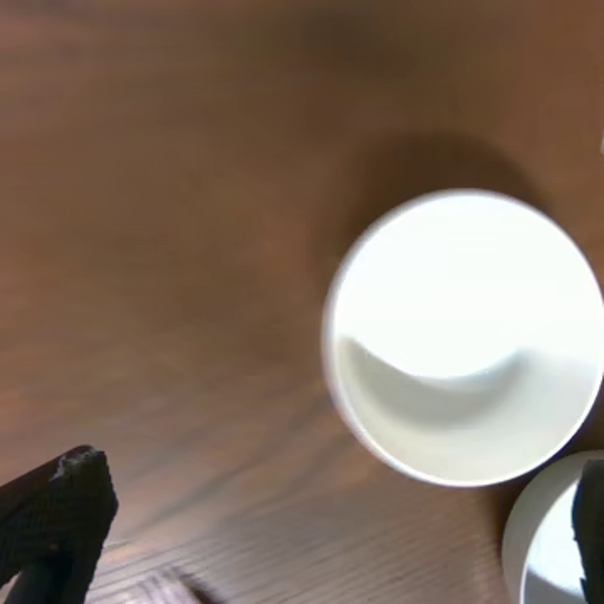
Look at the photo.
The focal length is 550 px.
Relative to my fingers, the white bowl at x=465, y=334 is on my right.
Moving straight along its axis, the tool tip reaches the level of the white bowl at x=465, y=334 after 6.2 inches.
